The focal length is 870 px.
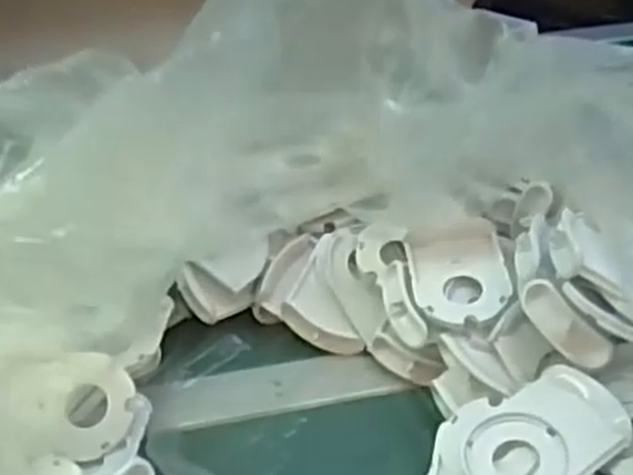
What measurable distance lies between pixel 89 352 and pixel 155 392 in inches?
2.57

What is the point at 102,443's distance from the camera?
471 millimetres

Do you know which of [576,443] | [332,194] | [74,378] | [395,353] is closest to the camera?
[576,443]

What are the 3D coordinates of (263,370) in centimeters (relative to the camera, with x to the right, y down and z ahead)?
(-3.3, 8.4, 55.6)

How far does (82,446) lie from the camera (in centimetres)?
47.0

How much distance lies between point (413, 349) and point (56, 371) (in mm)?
204

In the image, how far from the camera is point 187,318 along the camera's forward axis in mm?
595

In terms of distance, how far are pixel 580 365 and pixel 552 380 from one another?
17mm

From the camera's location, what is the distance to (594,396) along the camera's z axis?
1.449 ft

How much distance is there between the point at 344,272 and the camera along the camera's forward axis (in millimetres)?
565

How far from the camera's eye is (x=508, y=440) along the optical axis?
444mm

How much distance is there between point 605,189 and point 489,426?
0.518 feet

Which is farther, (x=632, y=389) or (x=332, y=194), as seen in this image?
(x=332, y=194)

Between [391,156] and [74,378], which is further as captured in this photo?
[391,156]

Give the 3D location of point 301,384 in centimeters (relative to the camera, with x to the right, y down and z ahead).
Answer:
(-0.9, 9.2, 54.4)

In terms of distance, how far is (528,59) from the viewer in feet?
1.735

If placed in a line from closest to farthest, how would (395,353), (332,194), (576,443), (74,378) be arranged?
(576,443) < (74,378) < (395,353) < (332,194)

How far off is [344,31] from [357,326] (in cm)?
19.1

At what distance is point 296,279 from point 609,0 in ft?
5.155

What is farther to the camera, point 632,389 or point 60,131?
point 60,131

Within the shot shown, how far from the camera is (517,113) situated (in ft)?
1.764

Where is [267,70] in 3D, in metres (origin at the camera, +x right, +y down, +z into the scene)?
(-0.029, -0.099, 0.514)

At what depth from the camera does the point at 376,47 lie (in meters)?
0.561
